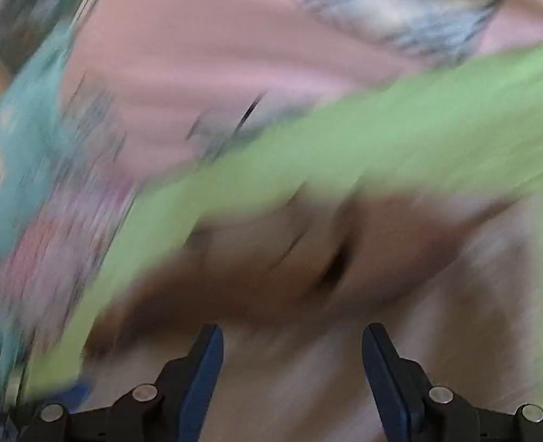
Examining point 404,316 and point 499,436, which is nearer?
point 499,436

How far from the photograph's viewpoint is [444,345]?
14.3cm

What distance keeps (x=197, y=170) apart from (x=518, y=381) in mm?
494

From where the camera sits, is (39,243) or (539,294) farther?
(39,243)

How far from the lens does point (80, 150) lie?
2.181 feet

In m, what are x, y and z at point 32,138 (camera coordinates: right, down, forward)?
(-0.550, -0.202, 0.604)

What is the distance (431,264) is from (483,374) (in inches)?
2.93

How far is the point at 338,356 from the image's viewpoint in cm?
18.3

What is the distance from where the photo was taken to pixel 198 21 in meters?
0.340

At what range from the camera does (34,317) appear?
1.784 ft

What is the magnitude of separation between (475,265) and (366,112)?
20.5 cm

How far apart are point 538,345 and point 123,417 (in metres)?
0.167

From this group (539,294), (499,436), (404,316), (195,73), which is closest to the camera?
(499,436)

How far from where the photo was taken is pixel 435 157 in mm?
235

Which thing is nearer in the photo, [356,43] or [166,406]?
[166,406]

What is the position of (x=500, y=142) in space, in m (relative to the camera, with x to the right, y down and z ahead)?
(0.167, -0.062, 0.199)

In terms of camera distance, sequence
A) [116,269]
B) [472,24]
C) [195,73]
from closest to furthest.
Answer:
1. [472,24]
2. [195,73]
3. [116,269]

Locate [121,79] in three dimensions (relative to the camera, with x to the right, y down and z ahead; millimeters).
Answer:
(-238, -227, 455)

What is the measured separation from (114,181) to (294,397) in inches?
24.06

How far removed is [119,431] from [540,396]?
162 mm

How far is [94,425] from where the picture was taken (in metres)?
0.065

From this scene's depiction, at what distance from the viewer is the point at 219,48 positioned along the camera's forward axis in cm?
36.1

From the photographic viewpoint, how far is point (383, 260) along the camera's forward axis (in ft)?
0.651
